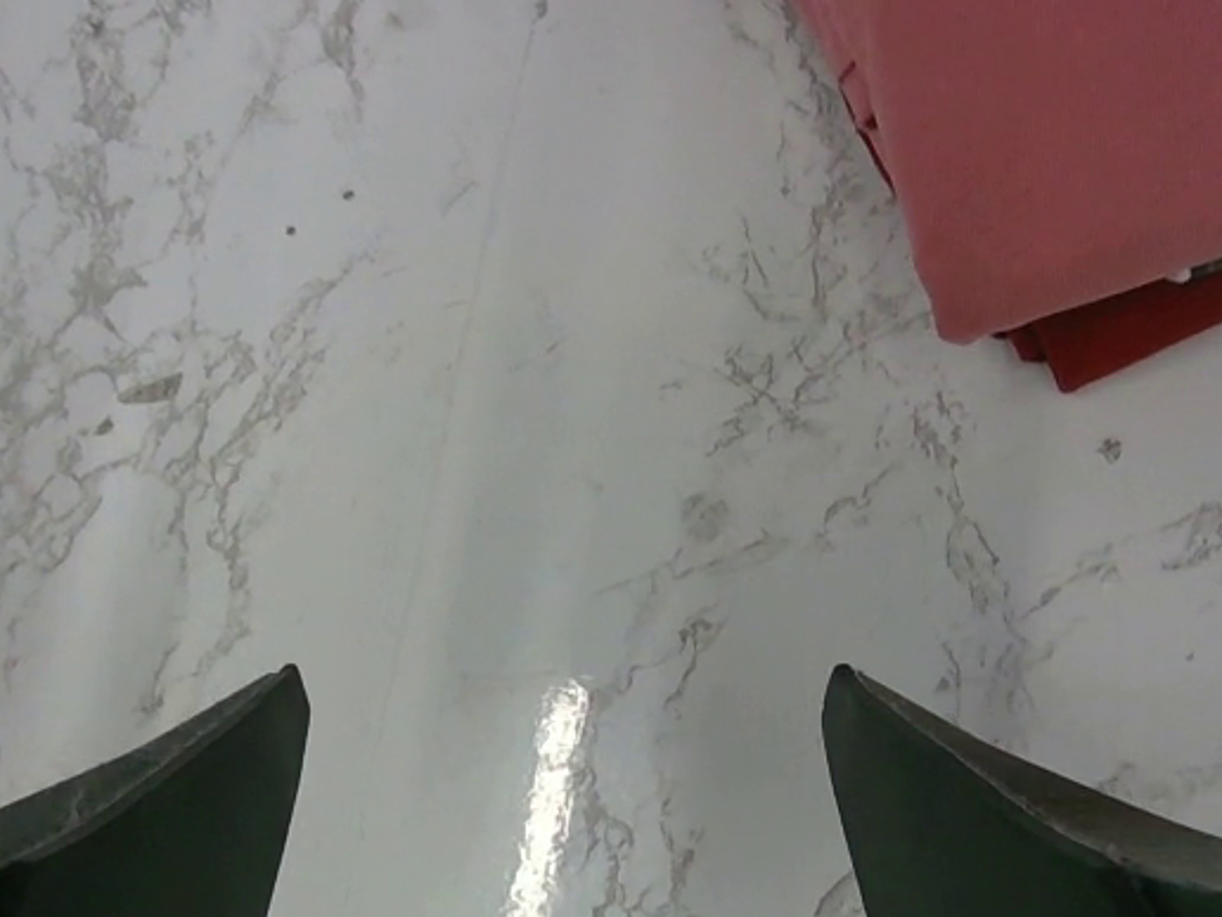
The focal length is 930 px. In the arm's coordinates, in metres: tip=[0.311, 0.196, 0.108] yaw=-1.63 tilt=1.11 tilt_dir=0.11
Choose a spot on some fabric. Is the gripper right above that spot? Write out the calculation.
Fabric: pixel (1076, 152)
Going straight down, the gripper lands at: (682, 728)
Gap right in the picture ≈ 0.089 m
Gap up in the picture ≈ 0.098 m
Picture right, in the arm's axes = (cos(yaw), sin(yaw)) = (cos(-1.63), sin(-1.63)) = (-0.059, -0.998)
Picture up, in the arm's axes = (-sin(yaw), cos(yaw)) = (0.998, -0.059)
Move = gap right × picture right + gap up × picture up = 0.089 × (-0.059, -0.998) + 0.098 × (0.998, -0.059) = (0.093, -0.095) m
Goal = tip + move = (0.311, 0.196) + (0.093, -0.095) = (0.404, 0.101) m
Length of the move = √(0.093² + (-0.095)²) = 0.133 m
Lined up (within 0.02 m)? 0.133 ≥ 0.02, so no
